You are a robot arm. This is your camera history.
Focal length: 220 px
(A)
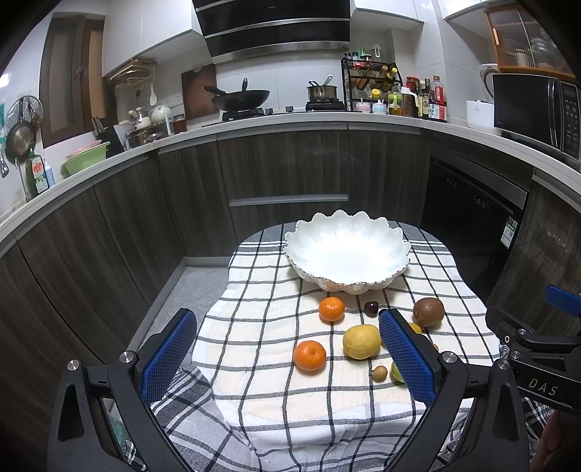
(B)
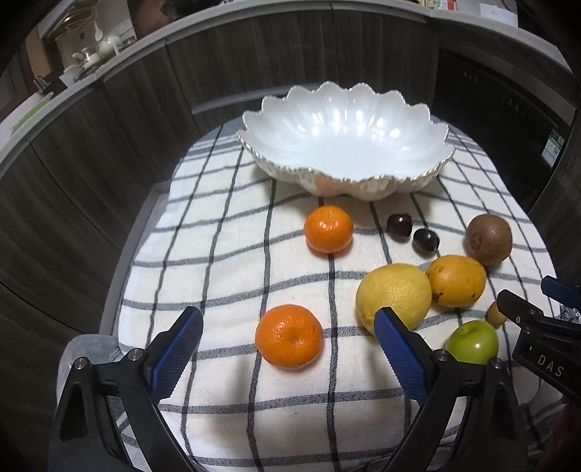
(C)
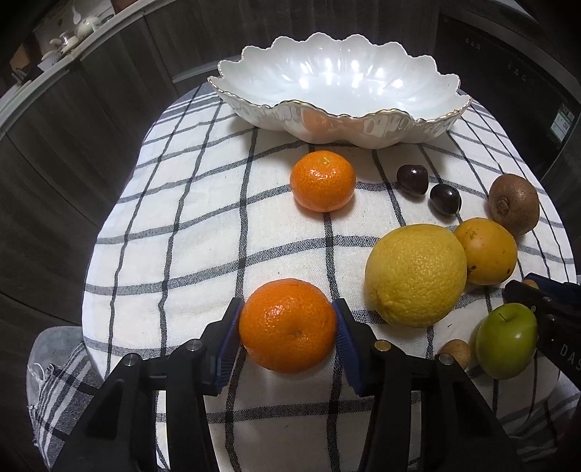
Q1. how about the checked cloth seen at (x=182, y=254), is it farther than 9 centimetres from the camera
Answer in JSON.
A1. {"estimate": true}

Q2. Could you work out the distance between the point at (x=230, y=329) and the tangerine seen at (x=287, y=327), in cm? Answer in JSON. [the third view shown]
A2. {"estimate_cm": 2.4}

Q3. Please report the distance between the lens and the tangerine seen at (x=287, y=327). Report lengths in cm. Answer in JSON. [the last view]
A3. {"estimate_cm": 8.8}

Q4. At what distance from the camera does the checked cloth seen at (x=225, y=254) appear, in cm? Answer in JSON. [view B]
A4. {"estimate_cm": 23.0}

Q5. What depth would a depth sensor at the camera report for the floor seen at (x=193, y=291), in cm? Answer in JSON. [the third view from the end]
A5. {"estimate_cm": 119.0}

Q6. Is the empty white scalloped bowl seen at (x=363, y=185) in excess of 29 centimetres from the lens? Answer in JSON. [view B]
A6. {"estimate": false}

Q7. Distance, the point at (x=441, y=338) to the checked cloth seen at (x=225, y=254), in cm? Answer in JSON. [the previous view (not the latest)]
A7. {"estimate_cm": 22.7}

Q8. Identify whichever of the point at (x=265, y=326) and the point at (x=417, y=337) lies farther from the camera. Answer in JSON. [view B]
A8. {"estimate": "point at (x=265, y=326)"}

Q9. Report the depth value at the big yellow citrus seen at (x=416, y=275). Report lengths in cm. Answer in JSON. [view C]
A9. {"estimate_cm": 8.3}

